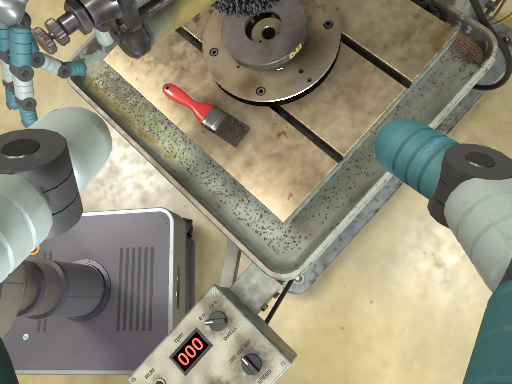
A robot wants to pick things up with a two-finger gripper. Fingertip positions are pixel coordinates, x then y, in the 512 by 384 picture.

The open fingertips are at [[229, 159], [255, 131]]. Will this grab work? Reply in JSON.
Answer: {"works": false, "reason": "slips"}

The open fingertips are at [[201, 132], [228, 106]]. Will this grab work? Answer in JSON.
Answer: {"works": true}

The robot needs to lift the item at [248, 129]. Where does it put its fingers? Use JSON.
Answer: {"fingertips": [[203, 132], [221, 104]]}

